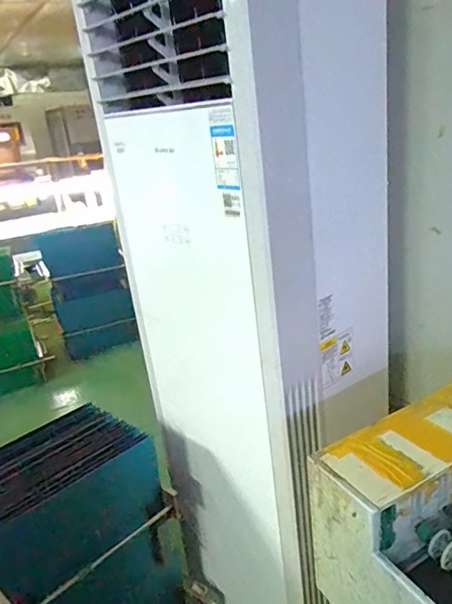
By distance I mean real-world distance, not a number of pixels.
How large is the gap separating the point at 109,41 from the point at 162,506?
1.154m

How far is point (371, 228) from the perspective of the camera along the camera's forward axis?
1.163m

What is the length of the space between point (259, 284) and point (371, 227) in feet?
1.139

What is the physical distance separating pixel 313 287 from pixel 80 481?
0.785m

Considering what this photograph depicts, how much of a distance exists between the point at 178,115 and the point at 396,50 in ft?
1.680

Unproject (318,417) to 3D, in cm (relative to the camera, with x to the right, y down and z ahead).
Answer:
(20.5, 25.5, 108.9)

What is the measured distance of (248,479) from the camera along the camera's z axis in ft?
5.427

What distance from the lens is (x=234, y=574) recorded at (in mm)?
1670

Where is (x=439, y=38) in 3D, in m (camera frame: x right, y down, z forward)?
(0.441, -0.540, 1.015)

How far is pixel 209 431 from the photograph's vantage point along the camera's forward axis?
1.655 m

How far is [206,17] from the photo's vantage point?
892mm

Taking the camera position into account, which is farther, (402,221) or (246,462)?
(246,462)

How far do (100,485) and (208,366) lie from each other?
18.73 inches

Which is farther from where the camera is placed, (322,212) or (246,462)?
(246,462)

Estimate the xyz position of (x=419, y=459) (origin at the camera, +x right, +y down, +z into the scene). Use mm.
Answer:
(283, 230, 705)

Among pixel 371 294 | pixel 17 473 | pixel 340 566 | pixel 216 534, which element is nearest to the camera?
pixel 340 566

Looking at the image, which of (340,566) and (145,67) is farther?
(145,67)

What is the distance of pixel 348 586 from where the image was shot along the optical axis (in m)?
0.728

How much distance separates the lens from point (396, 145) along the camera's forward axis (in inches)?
46.33

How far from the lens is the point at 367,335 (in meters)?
1.170

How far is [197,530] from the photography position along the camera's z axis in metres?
1.696

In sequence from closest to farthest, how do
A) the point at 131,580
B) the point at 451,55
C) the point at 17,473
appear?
the point at 451,55, the point at 17,473, the point at 131,580
